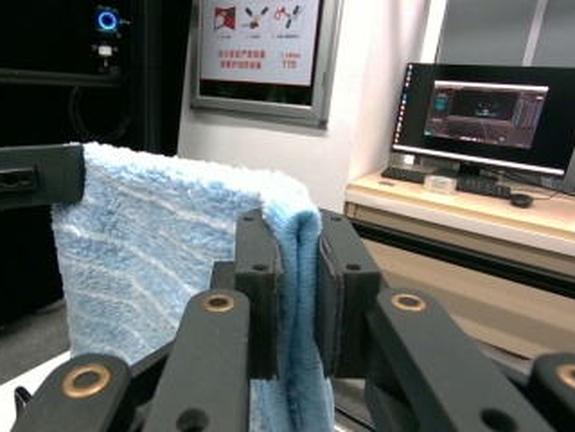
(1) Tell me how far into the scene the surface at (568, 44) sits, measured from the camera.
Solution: 59.7 in.
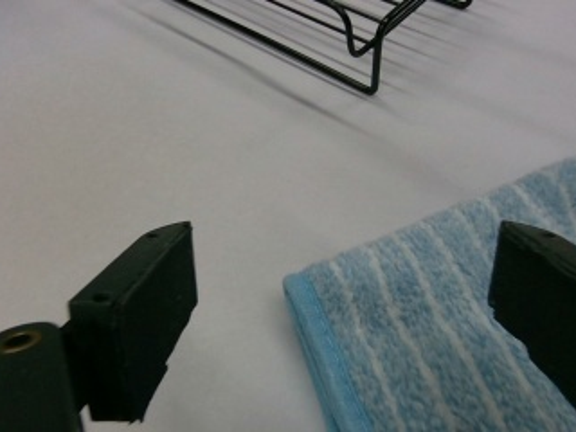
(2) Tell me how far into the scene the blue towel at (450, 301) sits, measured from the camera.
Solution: 5.4 in.
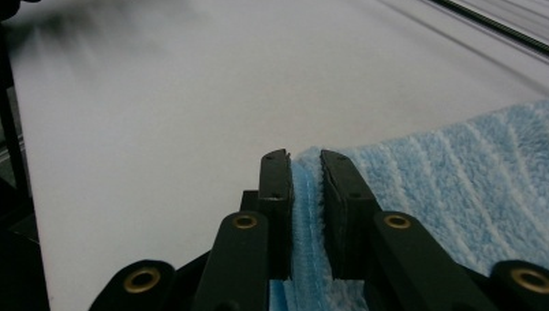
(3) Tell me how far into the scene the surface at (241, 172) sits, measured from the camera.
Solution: 6.5 in.
